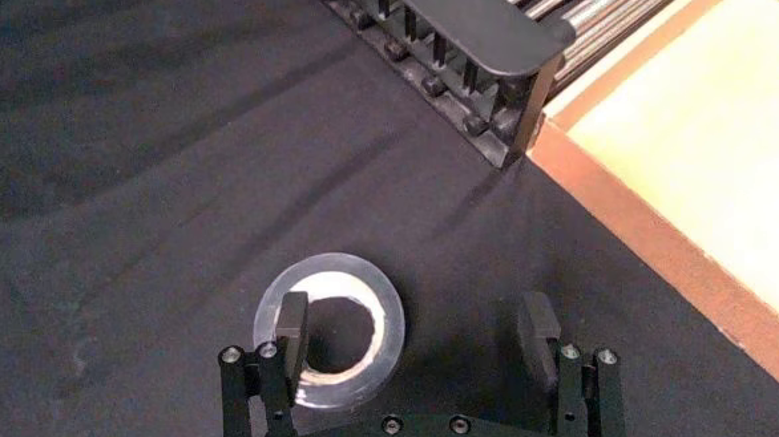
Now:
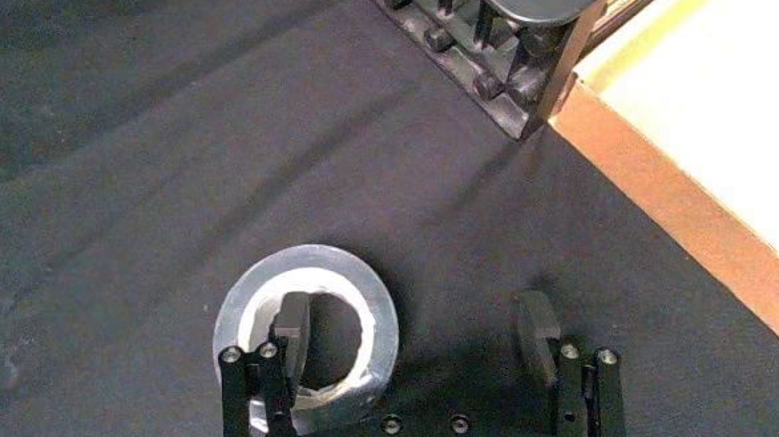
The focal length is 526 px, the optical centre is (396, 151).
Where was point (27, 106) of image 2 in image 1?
[86, 143]
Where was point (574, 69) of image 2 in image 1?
[543, 110]
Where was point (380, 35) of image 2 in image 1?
[385, 82]
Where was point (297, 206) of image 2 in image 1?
[317, 224]
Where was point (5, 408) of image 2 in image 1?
[75, 393]
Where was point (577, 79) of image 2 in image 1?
[546, 118]
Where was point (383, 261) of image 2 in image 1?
[390, 268]
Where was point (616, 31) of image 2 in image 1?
[577, 78]
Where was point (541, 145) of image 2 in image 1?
[520, 173]
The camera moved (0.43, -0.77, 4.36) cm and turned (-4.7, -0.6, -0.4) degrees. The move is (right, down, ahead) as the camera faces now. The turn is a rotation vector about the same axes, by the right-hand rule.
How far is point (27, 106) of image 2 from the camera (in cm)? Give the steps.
In image 1: (86, 143)
Lens distortion: small
Corrected for the turn = (86, 143) rotated by (4.7, 0.6, 0.4) degrees = (92, 98)
Parallax in x = 92 − 27 = 65 px
Pixels from centre = 92 − 396 = -304 px
Depth = (focal length × move right − pixels from centre × move ahead) / parallax = (526 × 0.43 − (-304) × 4.36) / 65 = (226.18 − (-1325.44)) / 65 = 1551.62 / 65 = 23.9 cm
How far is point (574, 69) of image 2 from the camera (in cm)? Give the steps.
In image 1: (543, 110)
Lens distortion: small
Corrected for the turn = (543, 110) rotated by (4.7, 0.6, 0.4) degrees = (551, 67)
Parallax in x = 551 − 574 = -23 px
Pixels from centre = 551 − 396 = 155 px
Depth = (focal length × move right − pixels from centre × move ahead) / parallax = (526 × 0.43 − 155 × 4.36) / (-23) = (226.18 − 675.8) / (-23) = -449.62 / (-23) = 19.5 cm
